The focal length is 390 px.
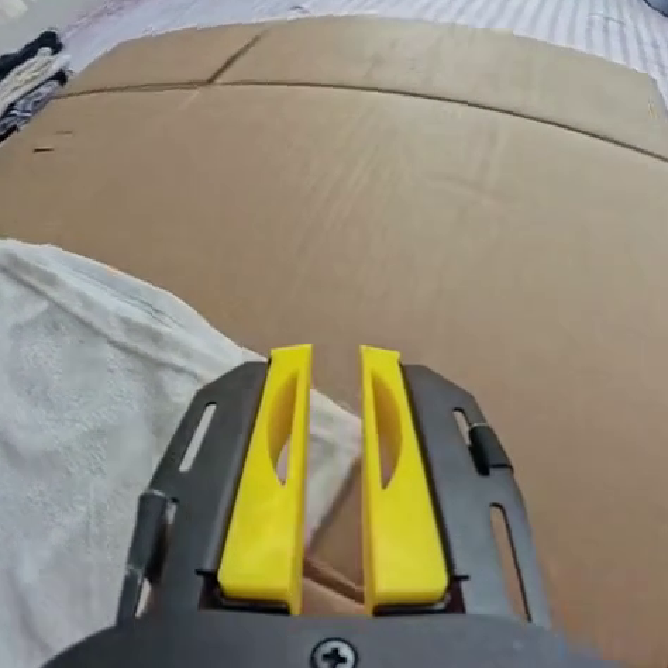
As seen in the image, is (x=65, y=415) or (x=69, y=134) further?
(x=69, y=134)

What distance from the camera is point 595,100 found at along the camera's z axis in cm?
41.3

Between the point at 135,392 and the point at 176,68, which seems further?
the point at 176,68

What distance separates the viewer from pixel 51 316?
333 mm

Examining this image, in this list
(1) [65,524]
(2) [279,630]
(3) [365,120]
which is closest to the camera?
(2) [279,630]

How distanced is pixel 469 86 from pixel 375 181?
0.233 m

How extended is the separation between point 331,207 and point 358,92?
0.730ft

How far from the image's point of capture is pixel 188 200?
0.397 m

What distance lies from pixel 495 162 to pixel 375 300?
21.1 cm

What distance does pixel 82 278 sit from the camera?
0.358m

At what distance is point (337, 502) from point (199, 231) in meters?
0.281

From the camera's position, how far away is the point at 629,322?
26.4cm

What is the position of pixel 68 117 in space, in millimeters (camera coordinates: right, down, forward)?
(-511, -423, 597)

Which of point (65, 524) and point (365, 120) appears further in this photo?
point (365, 120)

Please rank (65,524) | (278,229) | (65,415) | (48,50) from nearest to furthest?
(65,524) → (65,415) → (278,229) → (48,50)

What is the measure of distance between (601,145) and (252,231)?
40.4cm

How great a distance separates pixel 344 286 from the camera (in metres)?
0.315

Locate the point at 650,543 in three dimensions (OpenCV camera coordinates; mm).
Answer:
(209, 135, 186)

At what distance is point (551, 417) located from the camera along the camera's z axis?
0.791ft

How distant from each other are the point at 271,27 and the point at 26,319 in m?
0.666

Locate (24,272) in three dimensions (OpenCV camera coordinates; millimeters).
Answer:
(-351, -73, 364)

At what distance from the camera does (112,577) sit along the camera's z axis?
0.706 ft

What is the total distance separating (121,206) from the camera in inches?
16.25
